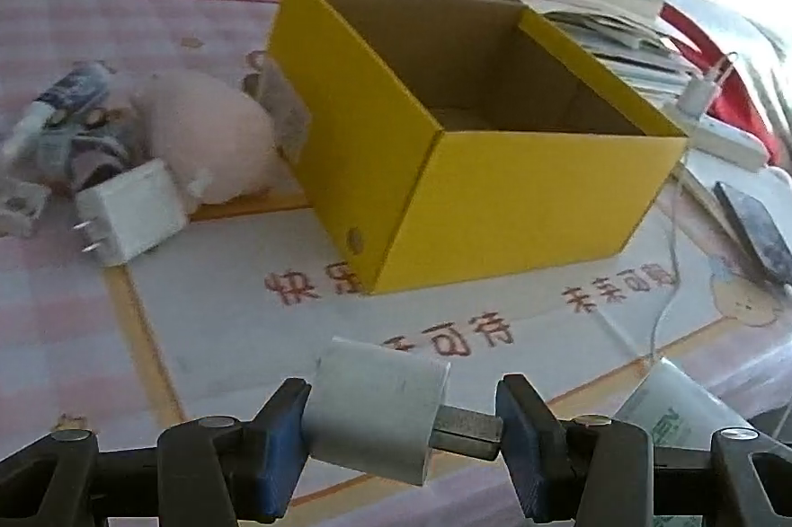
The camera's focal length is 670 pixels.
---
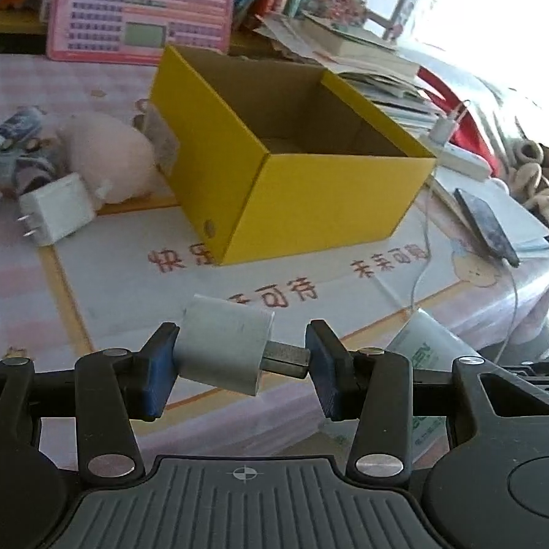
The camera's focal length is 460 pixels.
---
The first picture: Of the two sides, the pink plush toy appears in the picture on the left.
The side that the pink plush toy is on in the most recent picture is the left.
